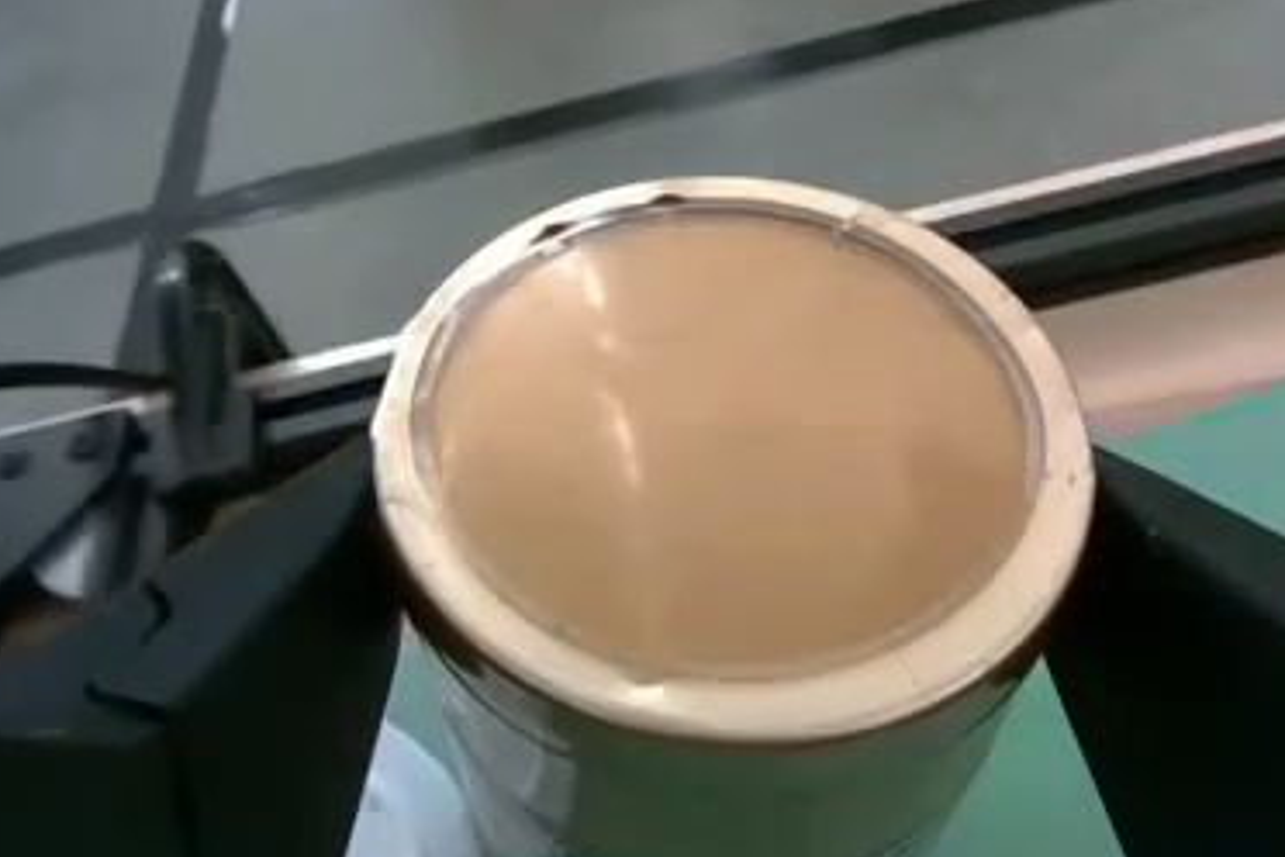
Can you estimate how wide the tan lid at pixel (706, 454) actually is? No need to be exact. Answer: The tan lid at pixel (706, 454): about 55 millimeters.
